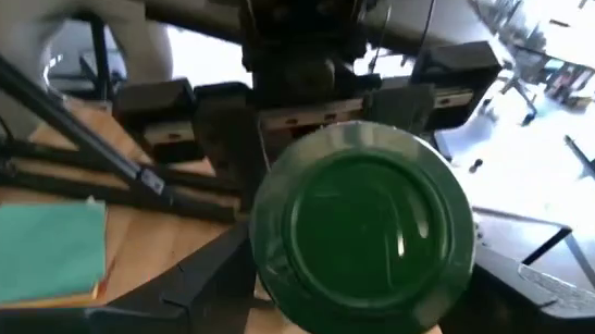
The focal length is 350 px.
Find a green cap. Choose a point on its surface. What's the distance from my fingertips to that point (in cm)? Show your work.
Where the fingertips would meet: pixel (338, 233), depth ≈ 10.9 cm
Green cap: pixel (361, 226), depth ≈ 6.8 cm
Forward = object depth - fingertip depth = 6.8 - 10.9 = -4.1 cm
Right of the fingertips ≈ 0.1 cm
Down from the fingertips ≈ -0.8 cm
Total distance = √(forward² + right² + down²) = √((-4.1)² + 0.1² + (-0.8)²) = 4.2 cm
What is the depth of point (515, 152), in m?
2.461
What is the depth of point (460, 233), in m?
0.068
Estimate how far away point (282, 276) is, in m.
0.069
